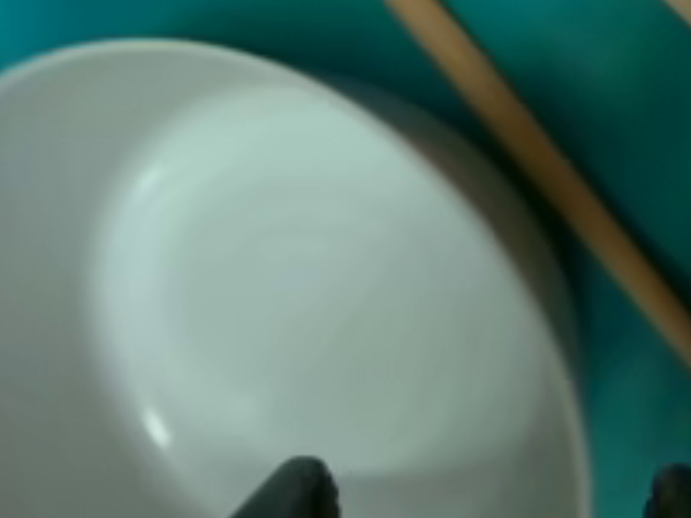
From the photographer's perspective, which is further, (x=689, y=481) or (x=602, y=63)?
(x=602, y=63)

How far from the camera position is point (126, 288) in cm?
22.1

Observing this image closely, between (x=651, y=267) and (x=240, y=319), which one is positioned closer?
(x=651, y=267)

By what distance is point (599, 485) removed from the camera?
0.20 metres

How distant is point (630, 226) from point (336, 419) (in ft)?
0.22

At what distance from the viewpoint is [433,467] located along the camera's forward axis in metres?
0.21

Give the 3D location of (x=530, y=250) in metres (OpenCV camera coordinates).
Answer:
(0.027, -0.001, 0.161)

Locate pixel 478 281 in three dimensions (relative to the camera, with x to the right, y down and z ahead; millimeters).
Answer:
(23, 4, 191)

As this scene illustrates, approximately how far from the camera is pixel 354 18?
19.2cm

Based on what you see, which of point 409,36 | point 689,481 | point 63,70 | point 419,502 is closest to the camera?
point 689,481

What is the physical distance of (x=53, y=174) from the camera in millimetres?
198

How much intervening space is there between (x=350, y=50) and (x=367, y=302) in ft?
0.15

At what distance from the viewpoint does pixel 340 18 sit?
0.632 ft

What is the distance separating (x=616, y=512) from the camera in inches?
7.87

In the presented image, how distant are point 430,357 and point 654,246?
45 mm

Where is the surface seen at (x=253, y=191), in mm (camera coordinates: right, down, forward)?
(-16, -12, 205)

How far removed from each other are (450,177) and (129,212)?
0.282ft

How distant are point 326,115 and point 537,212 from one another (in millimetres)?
39

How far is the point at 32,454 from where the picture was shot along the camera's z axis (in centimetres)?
21.4

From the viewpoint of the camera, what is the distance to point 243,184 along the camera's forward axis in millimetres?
205

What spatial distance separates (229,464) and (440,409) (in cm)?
4.5

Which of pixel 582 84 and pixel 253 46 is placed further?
pixel 253 46

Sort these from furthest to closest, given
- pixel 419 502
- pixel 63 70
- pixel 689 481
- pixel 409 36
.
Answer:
pixel 419 502
pixel 409 36
pixel 63 70
pixel 689 481
